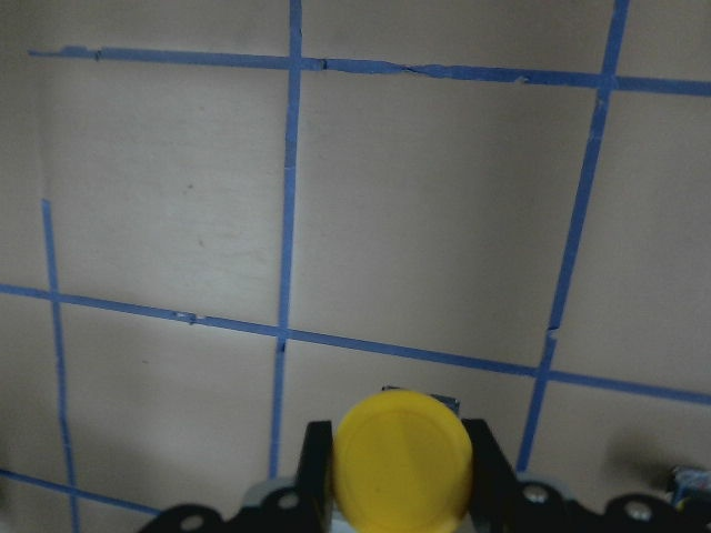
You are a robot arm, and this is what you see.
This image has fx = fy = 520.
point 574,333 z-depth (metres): 0.442
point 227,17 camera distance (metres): 0.424
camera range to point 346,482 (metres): 0.148
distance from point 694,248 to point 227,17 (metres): 0.418
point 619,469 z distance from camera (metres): 0.469
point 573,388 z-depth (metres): 0.456
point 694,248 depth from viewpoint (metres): 0.403
